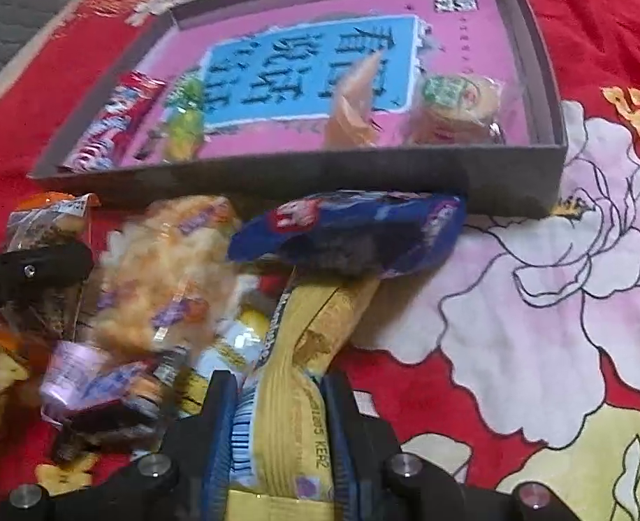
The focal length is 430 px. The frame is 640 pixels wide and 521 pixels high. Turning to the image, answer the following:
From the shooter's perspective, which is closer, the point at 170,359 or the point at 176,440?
the point at 176,440

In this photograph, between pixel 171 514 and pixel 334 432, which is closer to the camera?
pixel 171 514

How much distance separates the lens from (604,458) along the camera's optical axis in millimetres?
101

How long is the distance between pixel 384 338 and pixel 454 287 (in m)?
0.033

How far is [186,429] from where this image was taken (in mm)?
87

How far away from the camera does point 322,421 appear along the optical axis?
4.02 inches

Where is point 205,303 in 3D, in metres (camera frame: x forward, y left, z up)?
(0.165, 0.045, -0.017)

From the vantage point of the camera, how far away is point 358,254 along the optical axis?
0.127 metres

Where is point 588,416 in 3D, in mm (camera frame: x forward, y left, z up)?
(110, -86, -48)

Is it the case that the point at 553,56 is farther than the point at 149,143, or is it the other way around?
the point at 149,143

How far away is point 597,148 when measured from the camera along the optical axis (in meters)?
0.167

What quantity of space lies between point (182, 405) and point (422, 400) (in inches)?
3.27

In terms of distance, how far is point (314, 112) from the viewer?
0.731ft

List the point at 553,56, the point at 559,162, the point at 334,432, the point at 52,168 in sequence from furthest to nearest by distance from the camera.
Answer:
the point at 52,168 > the point at 553,56 > the point at 559,162 > the point at 334,432

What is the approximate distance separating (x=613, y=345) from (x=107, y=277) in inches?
8.87

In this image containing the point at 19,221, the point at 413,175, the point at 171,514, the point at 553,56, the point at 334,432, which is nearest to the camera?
the point at 171,514

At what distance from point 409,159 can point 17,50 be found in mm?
855

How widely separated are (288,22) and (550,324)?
0.286m

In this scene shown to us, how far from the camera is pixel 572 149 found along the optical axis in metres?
0.170

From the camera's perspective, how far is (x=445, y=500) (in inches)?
2.54

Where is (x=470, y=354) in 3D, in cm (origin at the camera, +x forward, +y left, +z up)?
(13.7, -5.2, -3.1)

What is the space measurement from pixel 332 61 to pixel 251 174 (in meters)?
0.119

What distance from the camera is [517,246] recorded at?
0.506 ft
